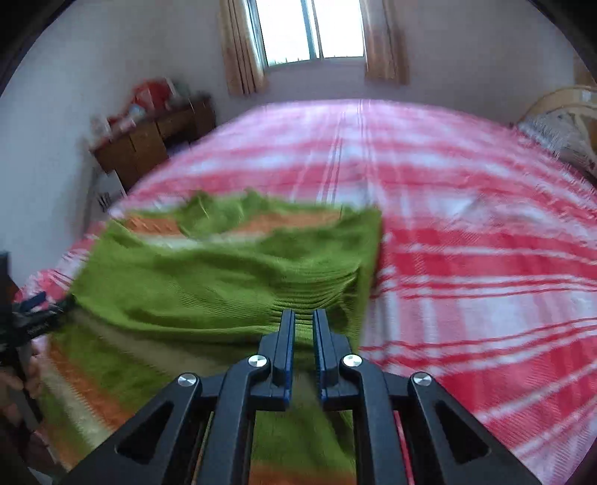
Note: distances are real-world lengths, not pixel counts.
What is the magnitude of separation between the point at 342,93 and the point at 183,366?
2.127 meters

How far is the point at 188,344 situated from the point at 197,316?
0.024 m

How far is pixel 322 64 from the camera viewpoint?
1440 mm

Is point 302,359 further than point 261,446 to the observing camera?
Yes

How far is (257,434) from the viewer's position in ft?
0.353

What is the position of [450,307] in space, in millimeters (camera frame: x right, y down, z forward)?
(124, 42, 158)

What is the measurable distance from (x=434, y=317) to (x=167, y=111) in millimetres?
2063

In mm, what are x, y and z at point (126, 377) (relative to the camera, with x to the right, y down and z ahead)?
(-153, 105, 136)

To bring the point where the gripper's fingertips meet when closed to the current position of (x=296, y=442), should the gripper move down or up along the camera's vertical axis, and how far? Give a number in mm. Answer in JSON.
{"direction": "down", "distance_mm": 71}

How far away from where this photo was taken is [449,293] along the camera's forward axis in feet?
0.548

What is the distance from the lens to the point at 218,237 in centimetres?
25.9

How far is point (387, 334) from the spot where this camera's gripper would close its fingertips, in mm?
68

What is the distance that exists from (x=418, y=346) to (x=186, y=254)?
0.229m

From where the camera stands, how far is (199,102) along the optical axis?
162.4 cm

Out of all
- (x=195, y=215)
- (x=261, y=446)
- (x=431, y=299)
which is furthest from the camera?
(x=195, y=215)

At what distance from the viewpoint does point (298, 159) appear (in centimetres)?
41.3

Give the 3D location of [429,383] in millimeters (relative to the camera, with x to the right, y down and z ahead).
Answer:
(46, 45, 63)

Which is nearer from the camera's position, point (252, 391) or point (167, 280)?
point (252, 391)

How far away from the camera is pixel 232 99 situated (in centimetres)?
176.9

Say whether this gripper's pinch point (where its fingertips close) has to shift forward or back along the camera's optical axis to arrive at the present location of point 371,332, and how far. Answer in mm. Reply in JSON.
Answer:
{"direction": "forward", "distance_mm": 26}

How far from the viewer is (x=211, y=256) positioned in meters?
0.214

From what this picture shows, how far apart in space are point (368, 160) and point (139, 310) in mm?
398

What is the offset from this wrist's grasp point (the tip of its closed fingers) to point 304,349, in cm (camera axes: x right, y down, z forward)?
(0.1, 2.6, 1.9)

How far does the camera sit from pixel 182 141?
5.586ft

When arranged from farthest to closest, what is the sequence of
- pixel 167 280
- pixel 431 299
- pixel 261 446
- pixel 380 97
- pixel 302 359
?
pixel 380 97
pixel 167 280
pixel 431 299
pixel 302 359
pixel 261 446

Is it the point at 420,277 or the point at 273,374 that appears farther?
the point at 420,277

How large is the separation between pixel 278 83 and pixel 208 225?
2.025 meters
